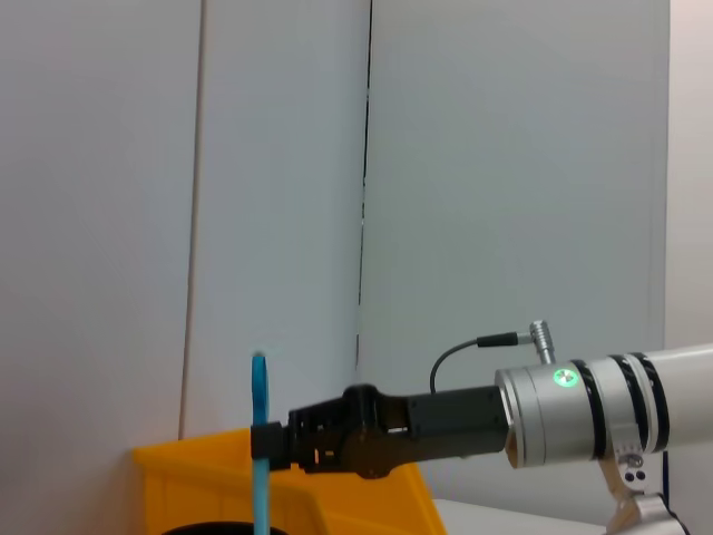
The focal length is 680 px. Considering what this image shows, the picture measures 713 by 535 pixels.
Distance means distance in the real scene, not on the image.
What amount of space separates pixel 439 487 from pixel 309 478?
0.362m

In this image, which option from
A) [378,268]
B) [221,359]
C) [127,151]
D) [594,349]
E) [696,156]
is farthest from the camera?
[696,156]

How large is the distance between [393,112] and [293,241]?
0.967 ft

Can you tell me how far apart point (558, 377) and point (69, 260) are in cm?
34.5

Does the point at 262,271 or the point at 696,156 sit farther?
the point at 696,156

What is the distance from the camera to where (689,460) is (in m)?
1.535

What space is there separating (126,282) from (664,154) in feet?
2.094

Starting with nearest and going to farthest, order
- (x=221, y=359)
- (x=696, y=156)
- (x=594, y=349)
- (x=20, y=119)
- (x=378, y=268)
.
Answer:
(x=20, y=119) → (x=221, y=359) → (x=594, y=349) → (x=378, y=268) → (x=696, y=156)

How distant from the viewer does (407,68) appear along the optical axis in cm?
96.4

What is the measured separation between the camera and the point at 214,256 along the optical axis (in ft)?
2.113

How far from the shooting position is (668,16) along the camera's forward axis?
83.1 centimetres

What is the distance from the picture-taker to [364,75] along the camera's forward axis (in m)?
0.978

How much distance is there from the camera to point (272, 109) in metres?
0.736

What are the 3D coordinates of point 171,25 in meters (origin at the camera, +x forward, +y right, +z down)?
(0.583, -0.152, -0.209)

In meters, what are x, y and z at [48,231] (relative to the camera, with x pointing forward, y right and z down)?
(0.477, -0.209, -0.027)

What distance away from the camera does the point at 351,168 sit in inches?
36.90

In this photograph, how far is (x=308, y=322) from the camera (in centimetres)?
83.0

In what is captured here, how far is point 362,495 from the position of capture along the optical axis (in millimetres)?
583

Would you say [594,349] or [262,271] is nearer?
[262,271]

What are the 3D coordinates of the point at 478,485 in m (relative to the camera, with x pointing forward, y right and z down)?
(0.899, 0.170, 0.283)

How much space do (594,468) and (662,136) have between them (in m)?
0.410

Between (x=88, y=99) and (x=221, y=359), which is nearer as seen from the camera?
(x=88, y=99)

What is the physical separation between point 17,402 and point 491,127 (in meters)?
0.668
